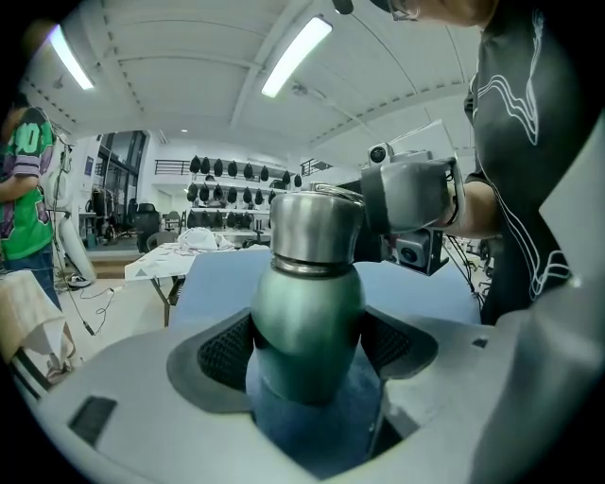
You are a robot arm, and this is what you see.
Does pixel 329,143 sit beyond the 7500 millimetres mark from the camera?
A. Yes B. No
B. No

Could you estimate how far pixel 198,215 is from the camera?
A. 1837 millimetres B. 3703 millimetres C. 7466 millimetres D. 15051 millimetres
A. 1837 millimetres

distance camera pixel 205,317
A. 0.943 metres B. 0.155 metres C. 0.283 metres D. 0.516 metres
B. 0.155 metres

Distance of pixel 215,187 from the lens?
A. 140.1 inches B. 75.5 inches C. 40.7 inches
B. 75.5 inches

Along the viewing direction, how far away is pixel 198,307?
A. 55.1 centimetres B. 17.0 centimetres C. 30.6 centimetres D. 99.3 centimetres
B. 17.0 centimetres

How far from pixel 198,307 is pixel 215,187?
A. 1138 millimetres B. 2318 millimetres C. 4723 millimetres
B. 2318 millimetres

